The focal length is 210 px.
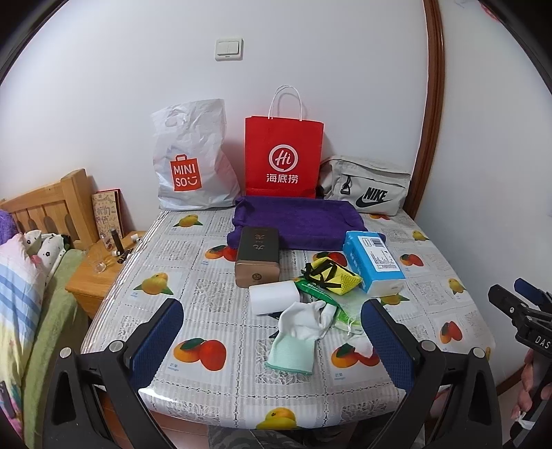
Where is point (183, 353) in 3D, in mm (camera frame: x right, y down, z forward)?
(-137, 175, 273)

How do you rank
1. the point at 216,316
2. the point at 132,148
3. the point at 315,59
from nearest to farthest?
the point at 216,316, the point at 315,59, the point at 132,148

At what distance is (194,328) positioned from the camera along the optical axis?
12.29 inches

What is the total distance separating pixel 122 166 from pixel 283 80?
682 mm

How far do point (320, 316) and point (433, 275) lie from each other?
0.376 m

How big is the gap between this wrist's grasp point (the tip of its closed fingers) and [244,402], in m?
0.210

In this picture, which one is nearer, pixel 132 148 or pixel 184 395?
pixel 184 395

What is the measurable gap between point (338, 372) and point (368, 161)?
2.152 feet

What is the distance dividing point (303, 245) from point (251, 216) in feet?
0.608

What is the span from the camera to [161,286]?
376mm

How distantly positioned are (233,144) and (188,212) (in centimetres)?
27.9

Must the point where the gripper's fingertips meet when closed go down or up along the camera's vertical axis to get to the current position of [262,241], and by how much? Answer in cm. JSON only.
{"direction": "up", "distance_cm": 3.2}

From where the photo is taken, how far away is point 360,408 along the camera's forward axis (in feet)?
0.696

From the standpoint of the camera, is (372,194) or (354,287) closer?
(354,287)

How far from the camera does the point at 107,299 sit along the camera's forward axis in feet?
1.059

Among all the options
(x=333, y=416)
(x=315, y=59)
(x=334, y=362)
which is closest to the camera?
(x=333, y=416)

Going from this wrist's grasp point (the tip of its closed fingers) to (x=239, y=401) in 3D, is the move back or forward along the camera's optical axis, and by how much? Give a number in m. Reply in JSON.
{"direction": "forward", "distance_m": 0.093}

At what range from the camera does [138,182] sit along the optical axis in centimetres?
70.6

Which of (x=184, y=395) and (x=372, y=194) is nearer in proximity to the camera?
(x=184, y=395)

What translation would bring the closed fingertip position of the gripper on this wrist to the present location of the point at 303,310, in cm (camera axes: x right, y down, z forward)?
(4.5, 6.9, 16.6)

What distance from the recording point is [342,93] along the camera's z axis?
0.581m

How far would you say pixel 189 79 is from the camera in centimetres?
51.7

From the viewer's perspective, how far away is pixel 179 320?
0.329 feet

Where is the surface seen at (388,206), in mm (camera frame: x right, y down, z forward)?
(415, -119, 668)

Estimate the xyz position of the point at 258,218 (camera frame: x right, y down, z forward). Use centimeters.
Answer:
(-3.9, -5.9, 59.1)

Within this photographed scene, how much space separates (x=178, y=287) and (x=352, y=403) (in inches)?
14.41

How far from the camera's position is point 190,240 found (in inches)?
19.66
